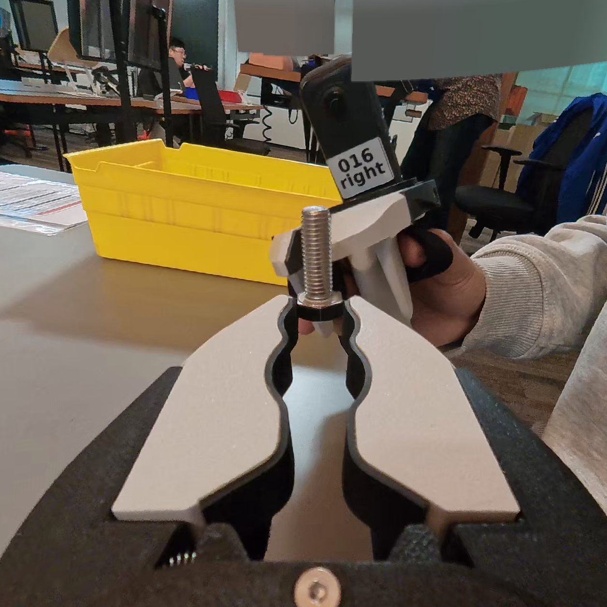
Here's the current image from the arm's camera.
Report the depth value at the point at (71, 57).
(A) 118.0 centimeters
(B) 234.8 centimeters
B
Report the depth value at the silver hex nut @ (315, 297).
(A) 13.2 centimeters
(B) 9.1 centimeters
A
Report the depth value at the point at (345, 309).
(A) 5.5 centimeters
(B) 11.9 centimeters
B
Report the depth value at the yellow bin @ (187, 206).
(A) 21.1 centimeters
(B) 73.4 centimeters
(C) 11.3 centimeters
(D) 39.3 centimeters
D
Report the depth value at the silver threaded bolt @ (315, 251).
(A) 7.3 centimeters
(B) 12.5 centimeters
B
